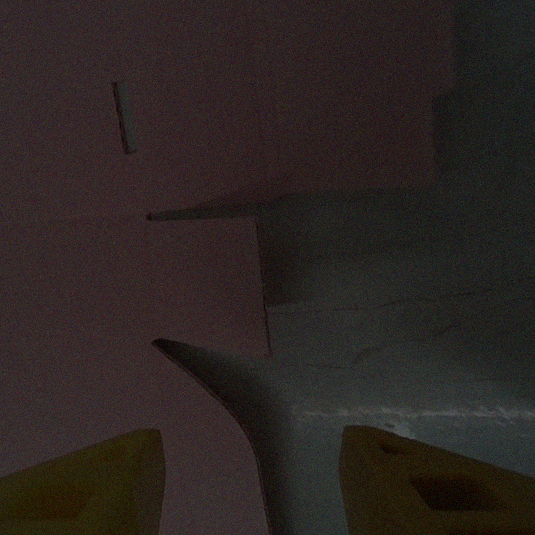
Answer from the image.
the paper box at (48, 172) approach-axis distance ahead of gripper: 8.6 cm
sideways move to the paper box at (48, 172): Left: 6.7 cm
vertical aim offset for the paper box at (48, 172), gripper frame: Up: 3.6 cm
